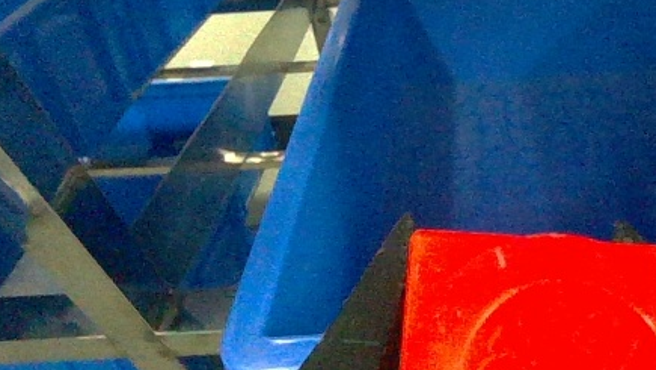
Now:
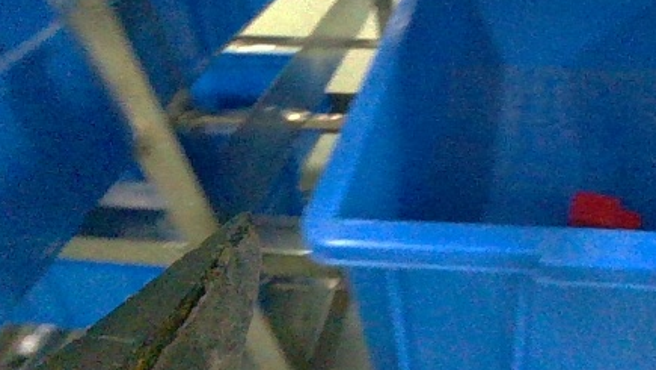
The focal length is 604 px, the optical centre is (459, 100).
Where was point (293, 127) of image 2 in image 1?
[229, 169]
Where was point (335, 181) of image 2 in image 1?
[261, 282]
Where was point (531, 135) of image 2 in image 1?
[490, 159]
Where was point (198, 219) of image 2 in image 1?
[114, 308]
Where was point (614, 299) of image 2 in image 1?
out of view
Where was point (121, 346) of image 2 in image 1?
on the gripper
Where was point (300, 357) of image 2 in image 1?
out of view
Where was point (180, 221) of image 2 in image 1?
[92, 312]
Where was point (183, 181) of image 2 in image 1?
[89, 270]
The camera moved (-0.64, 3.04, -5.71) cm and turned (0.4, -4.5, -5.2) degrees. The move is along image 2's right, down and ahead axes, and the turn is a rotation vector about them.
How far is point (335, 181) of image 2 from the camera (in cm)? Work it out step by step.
In image 1: (261, 282)
Lens distortion: small
With the camera's turn undone = (261, 282) rotated by (-0.4, 4.5, 5.2) degrees = (297, 266)
Disparity in y = 266 - 181 = 85 px
Pixels from centre = 266 - 100 = 166 px
Depth = (focal length · move down - pixels from centre · move ahead) / disparity = (604 · 3.04 - 166 · (-5.71)) / 85 = (1836.16 - (-947.86)) / 85 = 2784.02 / 85 = 32.8 cm
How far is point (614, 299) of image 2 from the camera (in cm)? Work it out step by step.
In image 1: out of view, so can't triangulate
Depth by eye ≈ 29.4 cm
